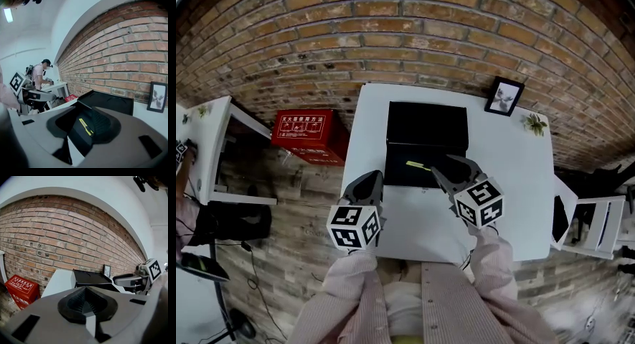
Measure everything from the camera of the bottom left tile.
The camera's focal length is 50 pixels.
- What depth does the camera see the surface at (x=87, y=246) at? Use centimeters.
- The range from the camera to the surface at (x=87, y=246) is 44.3 centimeters.
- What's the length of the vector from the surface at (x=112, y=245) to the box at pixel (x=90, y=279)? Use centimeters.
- The distance separating the surface at (x=112, y=245) and the box at pixel (x=90, y=279) is roughly 47.2 centimeters.
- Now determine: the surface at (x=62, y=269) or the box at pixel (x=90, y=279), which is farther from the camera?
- When the surface at (x=62, y=269) and the box at pixel (x=90, y=279) are compared by camera distance, the farther is the surface at (x=62, y=269).
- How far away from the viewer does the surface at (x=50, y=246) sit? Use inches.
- The depth of the surface at (x=50, y=246) is 14.2 inches.
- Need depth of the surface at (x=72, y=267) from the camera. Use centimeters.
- The surface at (x=72, y=267) is at a depth of 44.8 centimeters.
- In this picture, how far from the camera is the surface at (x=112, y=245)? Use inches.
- The distance from the camera to the surface at (x=112, y=245) is 20.3 inches.
